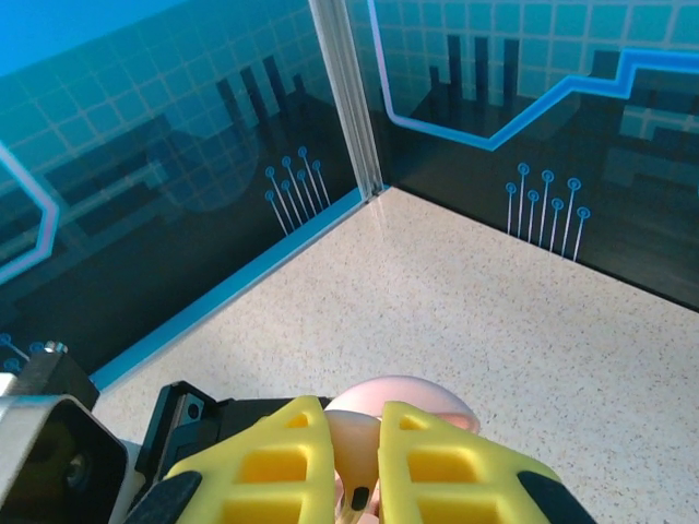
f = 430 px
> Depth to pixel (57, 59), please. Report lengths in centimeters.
50.7 centimeters.
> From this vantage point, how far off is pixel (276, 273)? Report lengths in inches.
29.7 inches.
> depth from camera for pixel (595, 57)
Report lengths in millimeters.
447 millimeters.
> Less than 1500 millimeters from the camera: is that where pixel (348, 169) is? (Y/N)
Y.
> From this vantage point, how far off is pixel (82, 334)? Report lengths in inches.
26.1 inches.
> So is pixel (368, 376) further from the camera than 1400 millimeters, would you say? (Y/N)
N.
